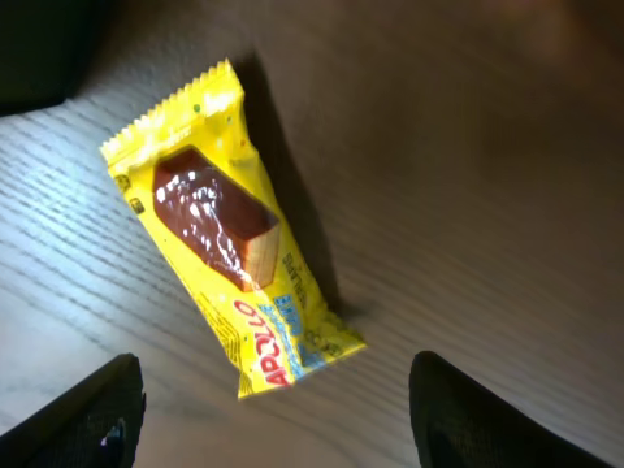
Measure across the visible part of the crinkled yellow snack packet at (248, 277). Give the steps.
Real size ≈ 10.5 cm
Edge pixels: (162, 103), (299, 378)
Size in the image = sqrt((299 - 162)^2 + (378 - 103)^2) = 307 px
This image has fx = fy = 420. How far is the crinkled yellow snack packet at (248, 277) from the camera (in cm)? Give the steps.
Distance = focal length * real size / size in the image = 420 * 10.5 / 307 = 14.4 cm
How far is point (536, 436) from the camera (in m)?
0.059
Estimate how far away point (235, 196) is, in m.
0.133
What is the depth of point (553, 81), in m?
0.137
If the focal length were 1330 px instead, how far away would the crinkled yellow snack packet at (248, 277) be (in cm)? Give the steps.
Distance = focal length * real size / size in the image = 1330 * 10.5 / 307 = 45.5 cm
